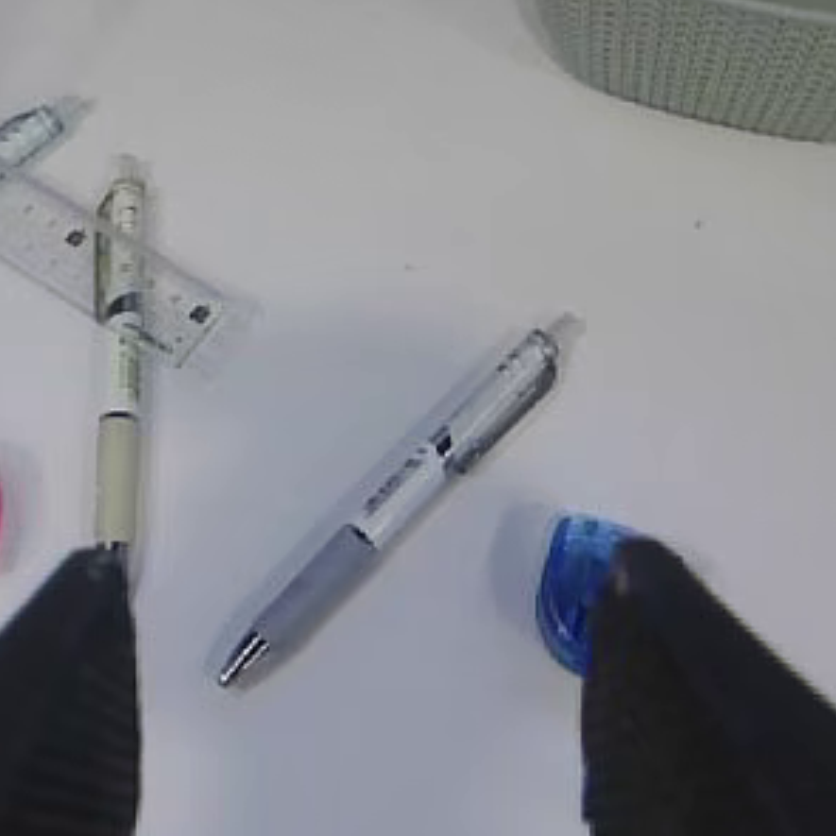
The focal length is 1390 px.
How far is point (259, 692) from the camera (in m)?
0.383
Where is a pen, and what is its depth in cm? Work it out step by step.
Pixel: (525, 372)
Opposite edges: (221, 683), (565, 334)
Size in pixels = √((565 − 221)² + (683 − 334)²) = 490 px
True size ≈ 14.6 cm
Depth = focal length × true size ÷ size in pixels = 1390 × 14.6 ÷ 490 = 41.4 cm
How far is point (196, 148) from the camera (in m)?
0.470
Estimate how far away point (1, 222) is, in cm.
45.0
